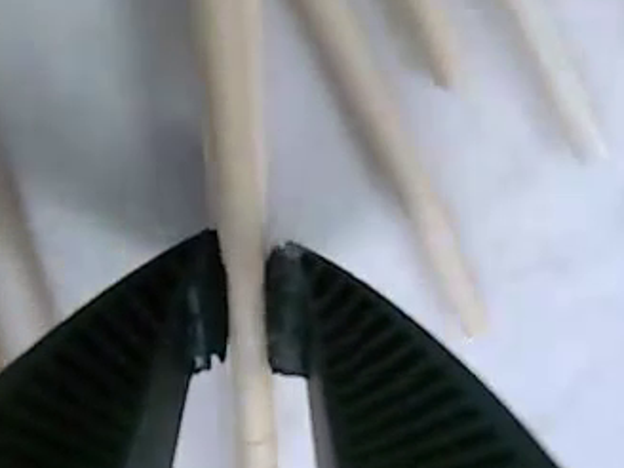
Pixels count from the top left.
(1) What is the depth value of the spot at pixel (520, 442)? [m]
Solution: about 0.094 metres
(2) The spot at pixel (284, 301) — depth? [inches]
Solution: about 4.6 inches
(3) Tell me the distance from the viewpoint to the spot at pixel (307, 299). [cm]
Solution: about 11.5 centimetres
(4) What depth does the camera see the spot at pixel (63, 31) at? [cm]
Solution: about 11.0 centimetres
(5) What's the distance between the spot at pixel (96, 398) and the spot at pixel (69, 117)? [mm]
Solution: about 39 millimetres
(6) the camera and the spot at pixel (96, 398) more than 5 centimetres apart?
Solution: yes
